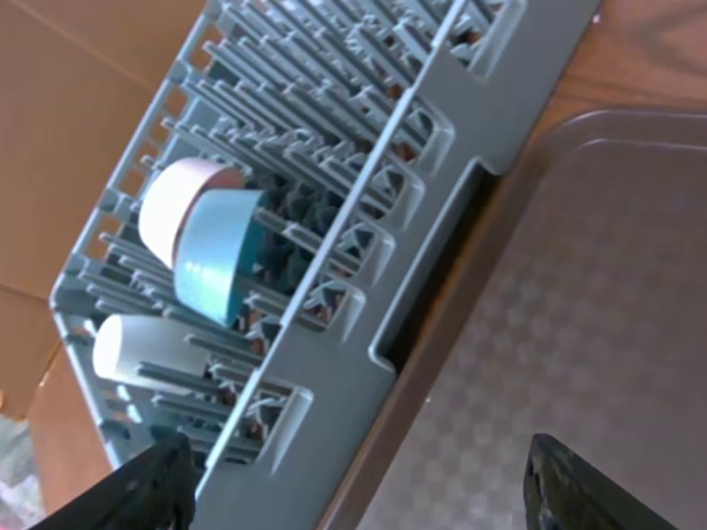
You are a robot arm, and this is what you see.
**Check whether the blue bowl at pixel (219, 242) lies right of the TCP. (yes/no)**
No

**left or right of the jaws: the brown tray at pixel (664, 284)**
Right

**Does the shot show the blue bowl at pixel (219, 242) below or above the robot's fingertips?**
Above

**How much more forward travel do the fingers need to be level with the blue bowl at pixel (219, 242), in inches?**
11 inches

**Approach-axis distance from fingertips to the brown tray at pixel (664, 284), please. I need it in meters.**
0.17 meters

